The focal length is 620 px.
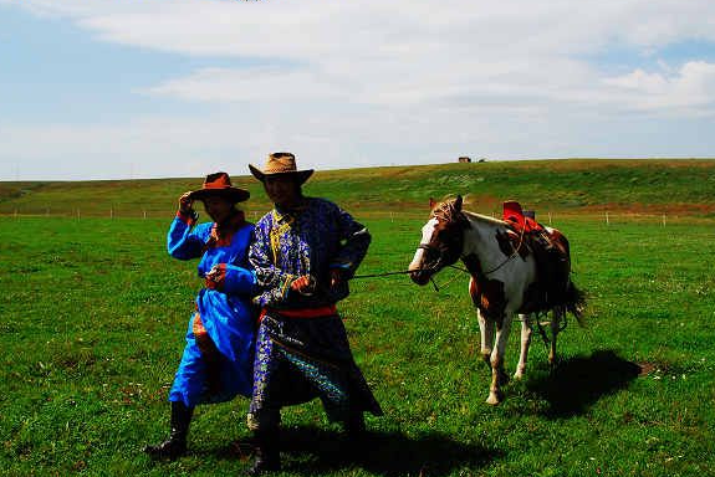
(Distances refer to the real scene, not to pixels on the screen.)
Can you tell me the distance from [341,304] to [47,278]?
9591 mm

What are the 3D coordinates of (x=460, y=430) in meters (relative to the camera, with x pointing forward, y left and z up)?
(6.72, -1.12, -2.08)

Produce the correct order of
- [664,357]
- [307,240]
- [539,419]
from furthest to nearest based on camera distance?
1. [664,357]
2. [539,419]
3. [307,240]

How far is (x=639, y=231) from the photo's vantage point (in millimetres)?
38210

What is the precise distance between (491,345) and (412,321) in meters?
3.58

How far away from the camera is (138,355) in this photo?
9.56 m

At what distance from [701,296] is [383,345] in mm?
8595

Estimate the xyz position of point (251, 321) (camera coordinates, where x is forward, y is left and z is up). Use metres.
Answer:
(5.94, 1.02, -0.80)

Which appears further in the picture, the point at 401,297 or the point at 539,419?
the point at 401,297

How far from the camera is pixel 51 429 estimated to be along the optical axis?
21.9ft

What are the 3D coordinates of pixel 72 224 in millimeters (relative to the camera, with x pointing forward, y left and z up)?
(47029, 21876, 1097)

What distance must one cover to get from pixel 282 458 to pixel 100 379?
3.68 m

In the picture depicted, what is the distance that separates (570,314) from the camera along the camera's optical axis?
12838 mm

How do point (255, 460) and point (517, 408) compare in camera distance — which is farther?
point (517, 408)

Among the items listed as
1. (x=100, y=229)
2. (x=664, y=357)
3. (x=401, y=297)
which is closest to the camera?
(x=664, y=357)

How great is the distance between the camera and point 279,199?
5.63 m

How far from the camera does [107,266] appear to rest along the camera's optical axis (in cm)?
2080

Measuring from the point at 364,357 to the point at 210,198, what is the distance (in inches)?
173

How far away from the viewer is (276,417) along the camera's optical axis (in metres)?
5.67

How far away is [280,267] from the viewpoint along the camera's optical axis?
5.71 m

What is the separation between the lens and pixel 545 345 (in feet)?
32.0

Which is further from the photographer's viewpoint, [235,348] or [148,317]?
[148,317]

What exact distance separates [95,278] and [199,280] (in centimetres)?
339
